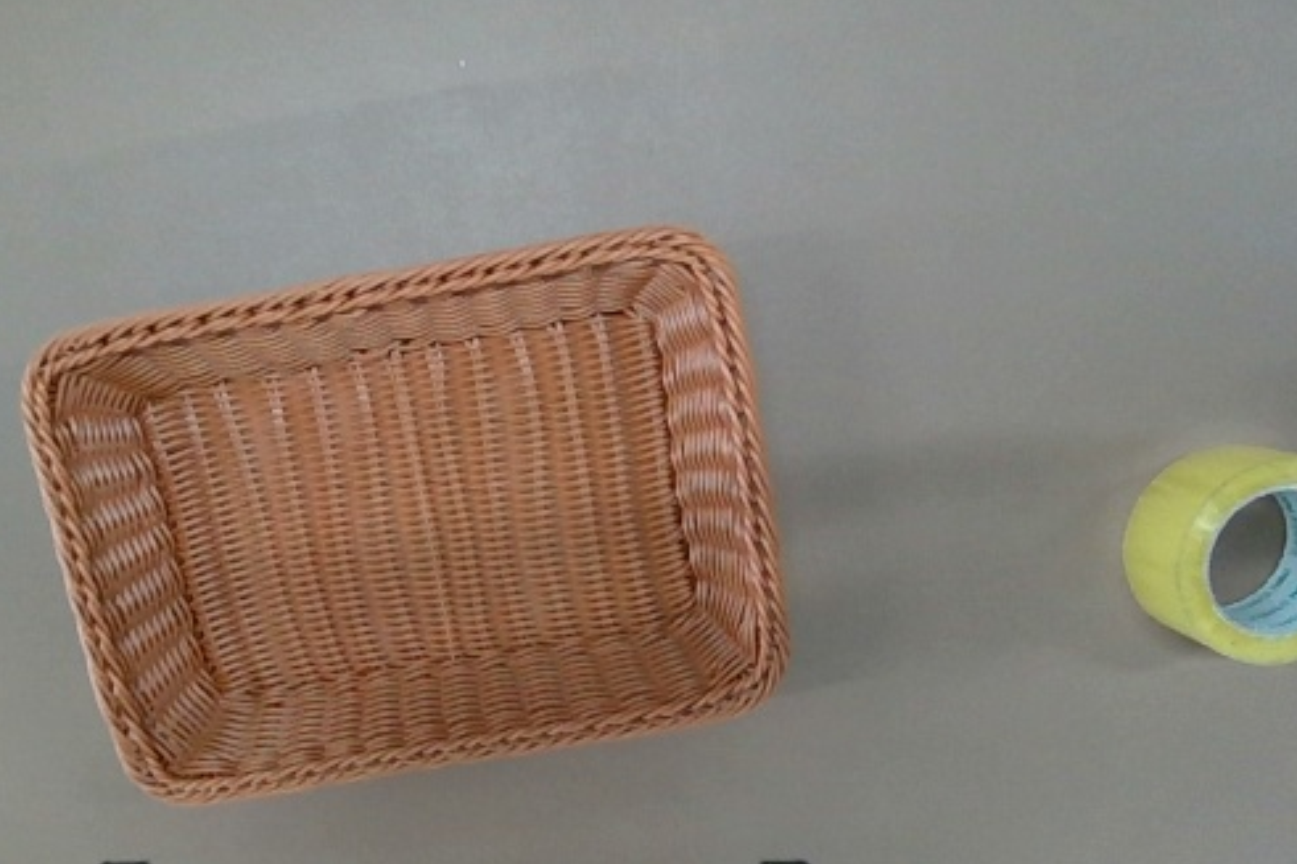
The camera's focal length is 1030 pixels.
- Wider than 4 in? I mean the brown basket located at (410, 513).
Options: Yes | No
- Yes
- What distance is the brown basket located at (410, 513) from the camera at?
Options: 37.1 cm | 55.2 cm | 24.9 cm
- 55.2 cm
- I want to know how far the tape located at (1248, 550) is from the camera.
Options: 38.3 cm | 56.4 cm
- 56.4 cm
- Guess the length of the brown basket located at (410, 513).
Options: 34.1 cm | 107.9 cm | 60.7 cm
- 34.1 cm
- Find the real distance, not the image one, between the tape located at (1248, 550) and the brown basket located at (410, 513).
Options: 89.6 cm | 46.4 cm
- 46.4 cm
